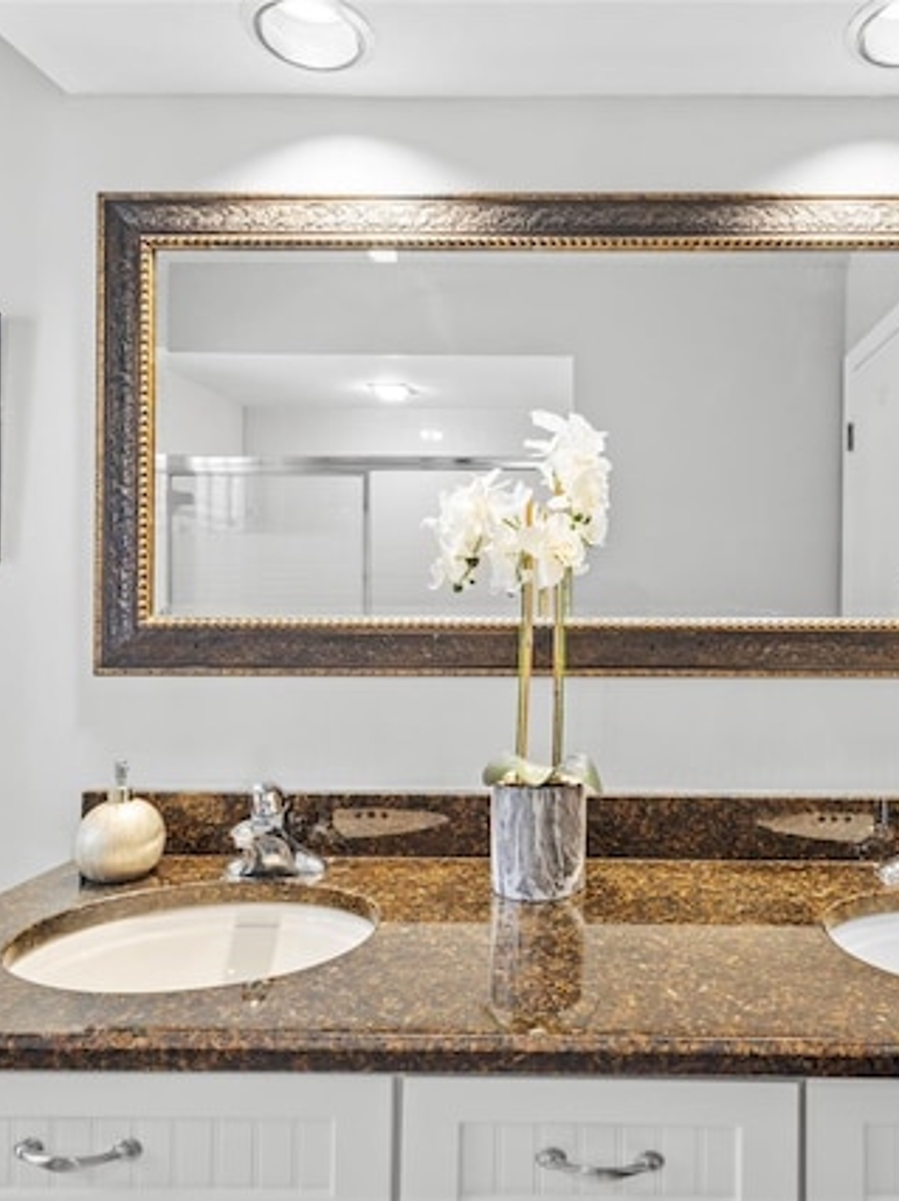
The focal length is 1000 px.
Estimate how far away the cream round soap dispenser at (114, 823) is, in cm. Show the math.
Endpoints: (120, 760), (120, 884)
True size: about 18.6 cm
Size in the image = 884 - 760 = 124 px
Depth = focal length * true size / size in the image = 1000 * 18.6 / 124 = 150.0 cm
